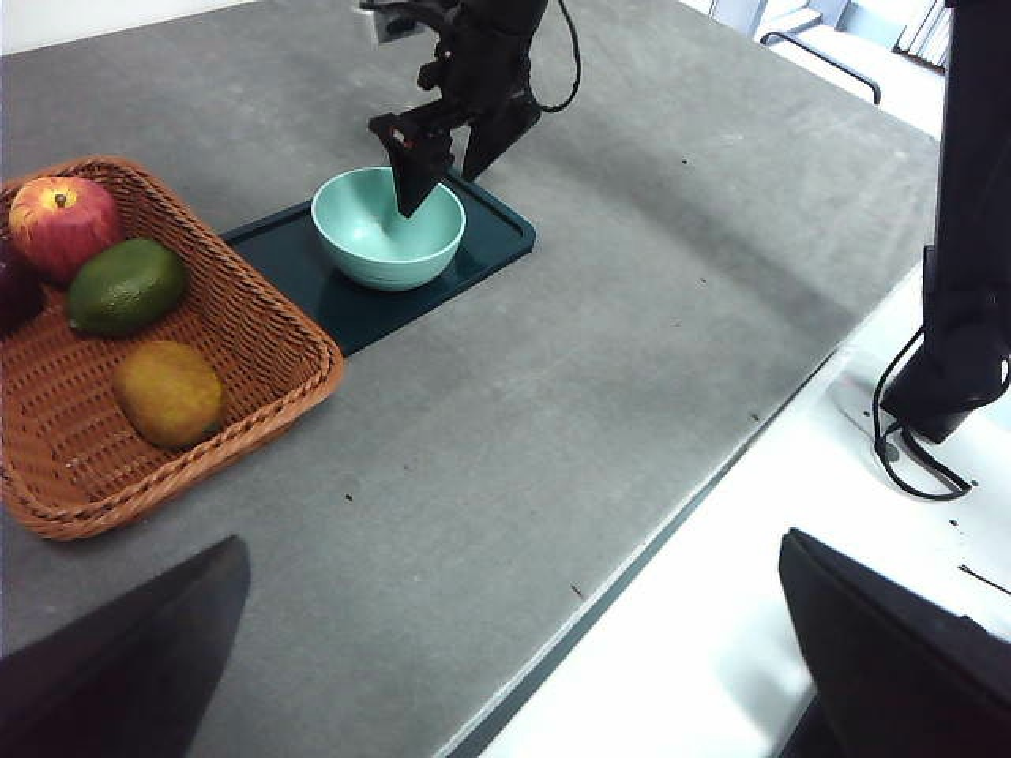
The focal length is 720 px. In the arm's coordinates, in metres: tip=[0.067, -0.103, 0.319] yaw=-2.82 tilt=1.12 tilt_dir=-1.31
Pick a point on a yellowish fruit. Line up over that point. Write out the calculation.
Yellowish fruit: at (168, 394)
Where the gripper would land: below the picture
Gap right in the picture: about -0.182 m
Gap up in the picture: about 0.227 m
Picture right, in the arm's axes = (cos(yaw), sin(yaw)) = (cos(-2.82), sin(-2.82)) = (-0.949, -0.316)
Picture up, in the arm's axes = (-sin(yaw), cos(yaw)) = (0.316, -0.949)
Move = gap right * picture right + gap up * picture up = -0.182 * (-0.949, -0.316) + 0.227 * (0.316, -0.949) = (0.244, -0.158) m
New position = tip + move = (0.067, -0.103) + (0.244, -0.158) = (0.311, -0.261) m
Length of the move = sqrt(0.244^2 + (-0.158)^2) = 0.291 m
Lined up before moving (within 0.02 m)? 0.291 >= 0.02, so no
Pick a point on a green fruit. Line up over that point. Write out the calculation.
Green fruit: at (125, 285)
Where the gripper would land: below the picture
Gap right in the picture: about -0.233 m
Gap up in the picture: about 0.313 m
Picture right, in the arm's axes = (cos(yaw), sin(yaw)) = (cos(-2.82), sin(-2.82)) = (-0.949, -0.316)
Picture up, in the arm's axes = (-sin(yaw), cos(yaw)) = (0.316, -0.949)
Move = gap right * picture right + gap up * picture up = -0.233 * (-0.949, -0.316) + 0.313 * (0.316, -0.949) = (0.320, -0.223) m
New position = tip + move = (0.067, -0.103) + (0.320, -0.223) = (0.387, -0.326) m
Length of the move = sqrt(0.320^2 + (-0.223)^2) = 0.390 m
Lined up before moving (within 0.02 m)? 0.390 >= 0.02, so no
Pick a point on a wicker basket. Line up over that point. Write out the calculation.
Wicker basket: at (63, 458)
Where the gripper would land: below the picture
Gap right in the picture: about -0.245 m
Gap up in the picture: about 0.206 m
Picture right, in the arm's axes = (cos(yaw), sin(yaw)) = (cos(-2.82), sin(-2.82)) = (-0.949, -0.316)
Picture up, in the arm's axes = (-sin(yaw), cos(yaw)) = (0.316, -0.949)
Move = gap right * picture right + gap up * picture up = -0.245 * (-0.949, -0.316) + 0.206 * (0.316, -0.949) = (0.298, -0.118) m
New position = tip + move = (0.067, -0.103) + (0.298, -0.118) = (0.365, -0.221) m
Length of the move = sqrt(0.298^2 + (-0.118)^2) = 0.321 m
Lined up before moving (within 0.02 m)? 0.321 >= 0.02, so no
